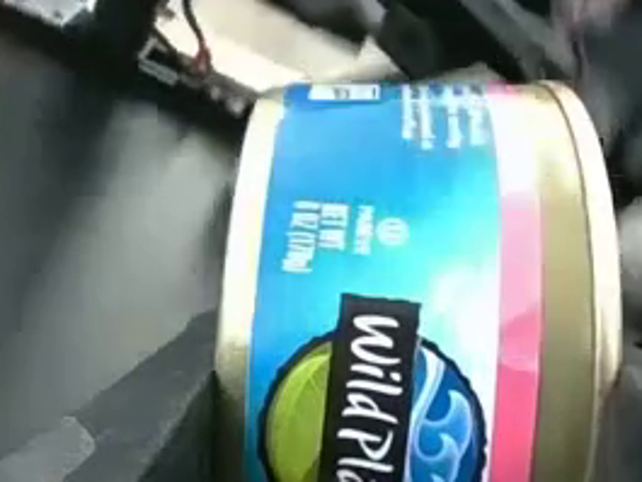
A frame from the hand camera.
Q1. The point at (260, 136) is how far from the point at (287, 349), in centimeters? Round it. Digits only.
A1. 3

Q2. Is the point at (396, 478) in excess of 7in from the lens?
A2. no

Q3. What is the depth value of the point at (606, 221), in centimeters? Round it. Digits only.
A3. 9

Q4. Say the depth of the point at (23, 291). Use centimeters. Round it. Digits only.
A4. 41

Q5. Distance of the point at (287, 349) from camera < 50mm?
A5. no

